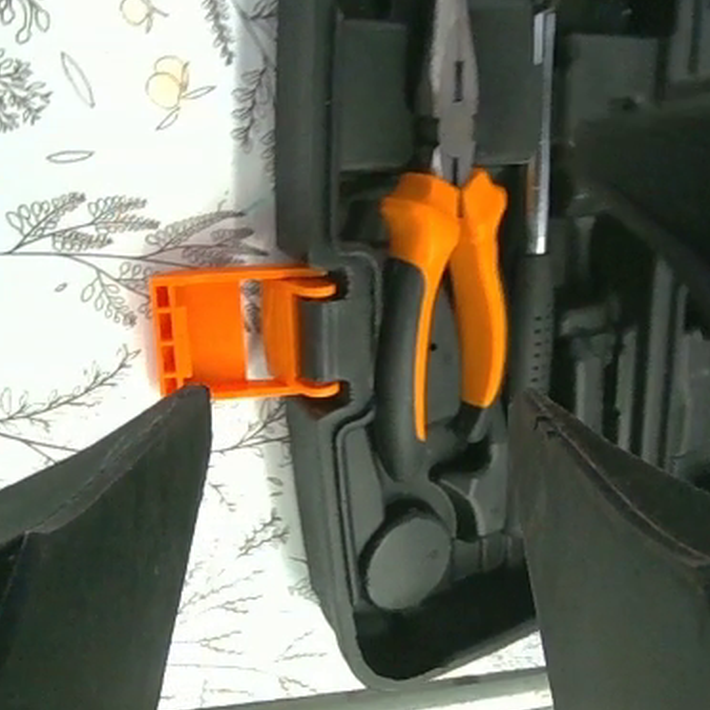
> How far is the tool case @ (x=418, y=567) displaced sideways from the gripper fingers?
Right: 1.9 cm.
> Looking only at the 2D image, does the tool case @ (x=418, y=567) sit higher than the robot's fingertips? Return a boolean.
False.
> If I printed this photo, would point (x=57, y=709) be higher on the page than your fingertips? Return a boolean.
False.
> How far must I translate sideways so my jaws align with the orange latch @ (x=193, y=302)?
Left: 4.5 cm.
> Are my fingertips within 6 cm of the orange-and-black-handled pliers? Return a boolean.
False
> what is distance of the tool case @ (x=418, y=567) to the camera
Roughly 25.0 cm.
